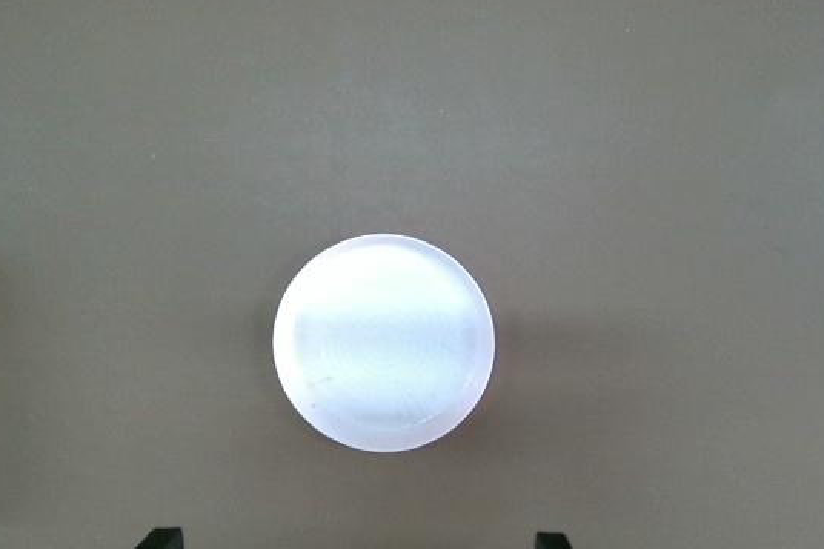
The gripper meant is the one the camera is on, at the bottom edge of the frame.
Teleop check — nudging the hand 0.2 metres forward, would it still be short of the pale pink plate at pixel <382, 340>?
yes
